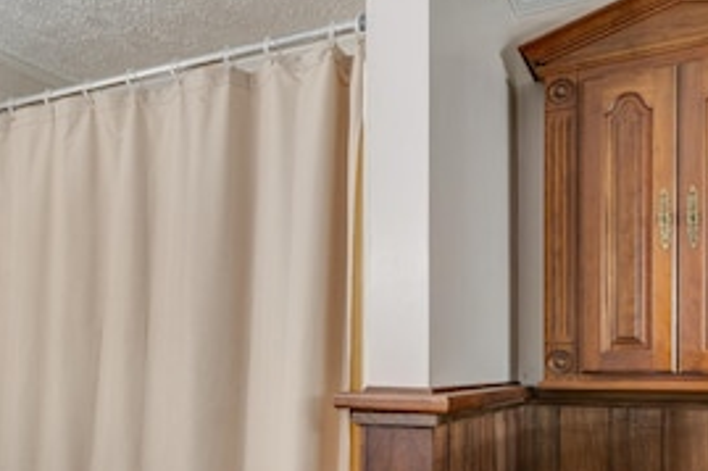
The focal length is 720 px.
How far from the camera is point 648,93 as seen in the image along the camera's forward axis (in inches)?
77.5

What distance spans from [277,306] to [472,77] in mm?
667

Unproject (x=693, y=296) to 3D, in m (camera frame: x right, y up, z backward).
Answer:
(0.80, -0.16, -1.84)

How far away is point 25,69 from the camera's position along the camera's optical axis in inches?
97.1

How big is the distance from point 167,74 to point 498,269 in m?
0.97

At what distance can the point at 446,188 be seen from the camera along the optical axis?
58.0 inches

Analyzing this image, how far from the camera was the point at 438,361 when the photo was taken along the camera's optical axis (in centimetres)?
136

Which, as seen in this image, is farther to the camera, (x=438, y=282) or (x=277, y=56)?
(x=277, y=56)

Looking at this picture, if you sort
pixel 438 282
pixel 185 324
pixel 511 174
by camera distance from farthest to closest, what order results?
1. pixel 511 174
2. pixel 185 324
3. pixel 438 282

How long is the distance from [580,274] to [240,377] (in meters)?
0.93

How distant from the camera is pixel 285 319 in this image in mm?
1579

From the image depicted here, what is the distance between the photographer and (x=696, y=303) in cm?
183

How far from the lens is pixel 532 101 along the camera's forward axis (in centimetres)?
215

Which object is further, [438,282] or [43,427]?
[43,427]

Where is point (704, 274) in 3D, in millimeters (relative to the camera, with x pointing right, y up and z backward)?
(821, -111, -1836)

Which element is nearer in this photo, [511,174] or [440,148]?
[440,148]

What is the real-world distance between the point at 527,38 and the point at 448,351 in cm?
113

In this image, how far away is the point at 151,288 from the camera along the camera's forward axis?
175 centimetres

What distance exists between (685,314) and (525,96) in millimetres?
736

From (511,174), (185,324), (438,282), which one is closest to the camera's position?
(438,282)

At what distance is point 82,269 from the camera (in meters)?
1.83

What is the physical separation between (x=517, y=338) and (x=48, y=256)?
1291mm

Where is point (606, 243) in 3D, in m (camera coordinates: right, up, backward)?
(0.63, -0.04, -1.94)
